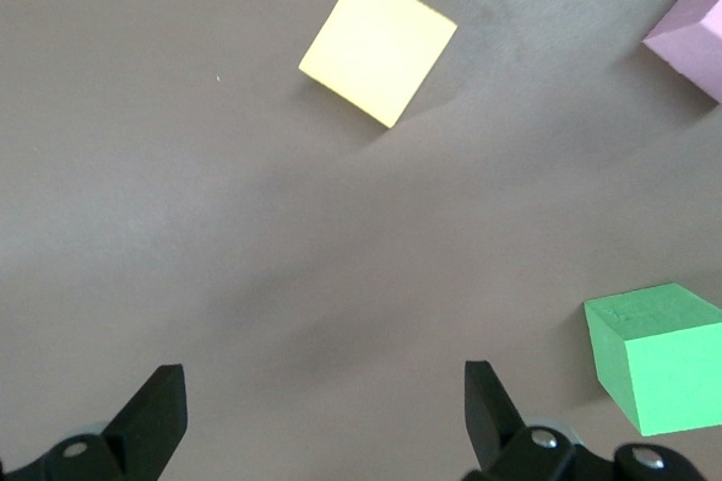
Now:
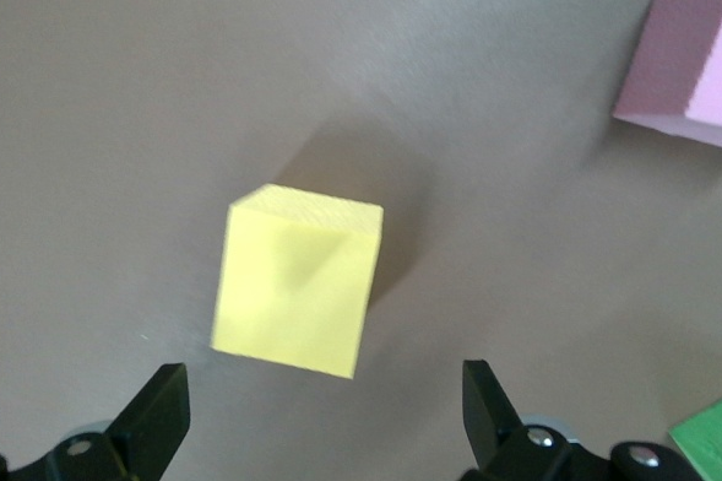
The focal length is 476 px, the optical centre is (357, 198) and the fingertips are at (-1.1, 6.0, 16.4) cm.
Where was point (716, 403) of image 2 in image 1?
[626, 291]
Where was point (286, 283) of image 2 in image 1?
[374, 40]
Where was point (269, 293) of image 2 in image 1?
[358, 43]
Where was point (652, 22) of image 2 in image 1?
out of view
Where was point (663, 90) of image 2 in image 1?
[691, 11]
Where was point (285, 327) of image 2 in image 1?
[359, 71]
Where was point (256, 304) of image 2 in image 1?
[345, 50]
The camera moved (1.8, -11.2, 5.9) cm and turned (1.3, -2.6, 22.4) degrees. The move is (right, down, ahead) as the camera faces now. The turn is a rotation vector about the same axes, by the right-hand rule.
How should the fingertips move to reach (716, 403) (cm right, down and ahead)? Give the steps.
Same point in image 1: (626, 291)
Lens distortion: small
With the camera's turn undone = (626, 291) rotated by (-1.3, 2.6, -22.4) degrees = (673, 187)
Parallax in y = 187 - 403 = -216 px
Pixels from centre = 187 - 198 = -11 px
Depth = (focal length * move down - pixels from centre * move ahead) / parallax = (476 * (-11.2) - (-11) * 5.9) / (-216) = (-5331.2 - (-64.9)) / (-216) = -5266.3 / (-216) = 24.4 cm
Right of the camera: about 18.6 cm
Down from the camera: about 10.6 cm
From the fingertips = (right, down, depth) - fingertips = (18.6, 10.6, 24.4) - (-1.1, 6.0, 16.4) = (19.7, 4.6, 8.0) cm
Between the fingers? no
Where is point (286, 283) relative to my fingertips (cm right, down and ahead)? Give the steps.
Same point in image 1: (374, 40)
Lens distortion: small
With the camera's turn undone = (374, 40) rotated by (-1.3, 2.6, -22.4) degrees = (336, 53)
Parallax in y = 53 - 283 = -230 px
Pixels from centre = 53 - 198 = -145 px
Depth = (focal length * move down - pixels from centre * move ahead) / parallax = (476 * (-11.2) - (-145) * 5.9) / (-230) = (-5331.2 - (-855.5)) / (-230) = -4475.7 / (-230) = 19.5 cm
Right of the camera = (x - centre x) * depth / focal length = (286 - 357) * 19.5 / 476 = -2.9 cm
Down from the camera = (y - centre y) * depth / focal length = (283 - 198) * 19.5 / 476 = 3.5 cm
From the fingertips = (right, down, depth) - fingertips = (-2.9, 3.5, 19.5) - (-1.1, 6.0, 16.4) = (-1.8, -2.5, 3.1) cm
Between the fingers? no
